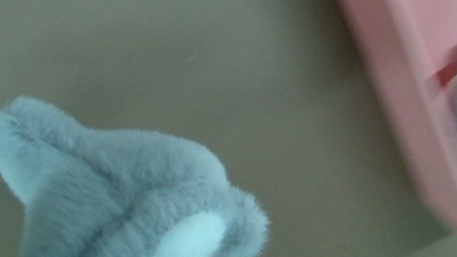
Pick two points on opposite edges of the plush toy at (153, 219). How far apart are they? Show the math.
Actual size ≈ 7.4 cm
Endpoints: (21, 248), (253, 198)
Size in pixels = √((253 − 21)² + (248 − 198)²) = 237 px
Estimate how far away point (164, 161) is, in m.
0.134
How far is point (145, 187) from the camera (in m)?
0.131
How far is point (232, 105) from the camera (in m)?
0.376
